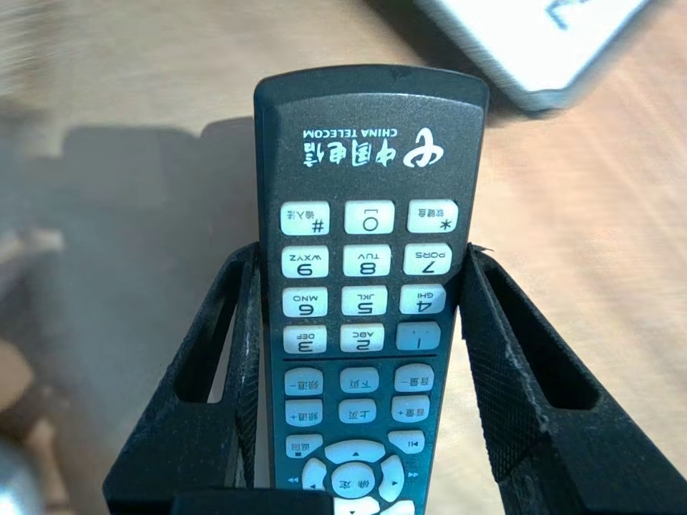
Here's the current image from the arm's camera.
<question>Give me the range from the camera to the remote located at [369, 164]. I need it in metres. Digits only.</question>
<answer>0.097</answer>
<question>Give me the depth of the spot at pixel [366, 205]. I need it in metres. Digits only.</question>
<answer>0.101</answer>
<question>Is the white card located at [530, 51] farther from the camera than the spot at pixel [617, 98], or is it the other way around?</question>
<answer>spot at pixel [617, 98]</answer>
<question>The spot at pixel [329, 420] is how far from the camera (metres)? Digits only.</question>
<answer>0.115</answer>
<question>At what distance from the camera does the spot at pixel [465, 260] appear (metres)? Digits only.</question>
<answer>0.109</answer>
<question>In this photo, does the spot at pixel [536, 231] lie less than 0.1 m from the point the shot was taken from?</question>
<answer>No.</answer>
